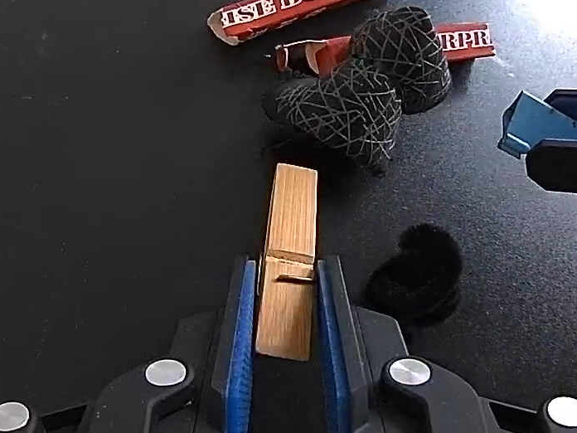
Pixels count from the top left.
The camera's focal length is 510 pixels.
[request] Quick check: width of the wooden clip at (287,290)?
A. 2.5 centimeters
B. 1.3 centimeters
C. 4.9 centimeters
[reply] B.
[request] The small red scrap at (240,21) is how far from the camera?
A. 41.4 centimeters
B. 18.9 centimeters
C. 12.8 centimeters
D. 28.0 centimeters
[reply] B.
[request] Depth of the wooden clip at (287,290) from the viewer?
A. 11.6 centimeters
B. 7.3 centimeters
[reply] A.
